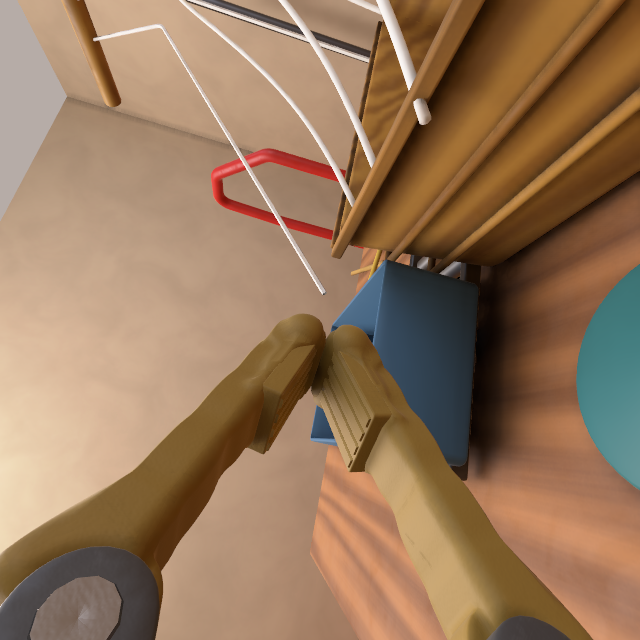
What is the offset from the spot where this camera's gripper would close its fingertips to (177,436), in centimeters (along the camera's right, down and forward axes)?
(-2.7, 1.1, -6.0)

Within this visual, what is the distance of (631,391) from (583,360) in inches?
1.60

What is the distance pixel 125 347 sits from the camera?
220.3cm

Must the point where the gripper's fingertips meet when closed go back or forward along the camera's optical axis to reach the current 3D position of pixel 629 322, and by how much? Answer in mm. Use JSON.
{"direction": "forward", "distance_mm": 70}

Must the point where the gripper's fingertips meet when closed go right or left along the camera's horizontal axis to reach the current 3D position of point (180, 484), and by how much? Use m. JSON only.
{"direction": "left", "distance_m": 0.024}

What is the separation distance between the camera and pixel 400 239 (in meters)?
0.332

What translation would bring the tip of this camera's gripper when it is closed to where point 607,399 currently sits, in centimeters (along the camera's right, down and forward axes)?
(15.6, 3.1, 7.2)

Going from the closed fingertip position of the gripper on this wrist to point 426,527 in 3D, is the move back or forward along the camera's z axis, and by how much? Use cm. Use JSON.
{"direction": "back", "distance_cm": 5.5}

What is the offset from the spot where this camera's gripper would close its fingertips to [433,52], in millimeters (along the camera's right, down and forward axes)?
(50, -128, 31)

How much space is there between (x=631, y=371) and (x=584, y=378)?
0.033 meters

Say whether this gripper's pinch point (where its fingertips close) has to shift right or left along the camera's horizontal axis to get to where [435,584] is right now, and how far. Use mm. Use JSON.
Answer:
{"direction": "right", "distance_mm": 24}

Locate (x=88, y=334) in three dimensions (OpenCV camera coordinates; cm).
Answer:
(-131.7, 8.2, 218.5)

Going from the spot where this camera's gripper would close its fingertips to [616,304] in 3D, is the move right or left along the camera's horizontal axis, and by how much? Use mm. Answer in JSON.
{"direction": "right", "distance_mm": 169}

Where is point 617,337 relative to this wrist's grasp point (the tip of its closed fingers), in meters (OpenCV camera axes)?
(0.163, -0.002, 0.075)

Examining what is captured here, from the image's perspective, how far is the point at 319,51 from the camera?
329 millimetres

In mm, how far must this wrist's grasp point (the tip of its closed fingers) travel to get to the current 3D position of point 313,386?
12

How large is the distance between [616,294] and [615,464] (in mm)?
94

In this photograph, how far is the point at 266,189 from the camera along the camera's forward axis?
8.766ft

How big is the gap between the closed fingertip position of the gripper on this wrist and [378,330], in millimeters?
185

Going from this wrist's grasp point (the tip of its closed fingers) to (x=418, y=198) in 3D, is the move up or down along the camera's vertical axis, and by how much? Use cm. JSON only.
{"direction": "up", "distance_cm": 9.9}
